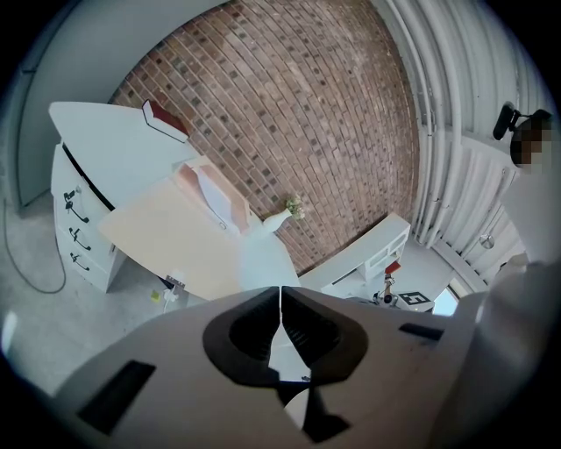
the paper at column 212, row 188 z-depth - 56.5 cm
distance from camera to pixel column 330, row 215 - 122.5 cm
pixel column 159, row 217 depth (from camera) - 24.7 cm
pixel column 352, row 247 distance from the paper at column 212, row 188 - 156.8 cm
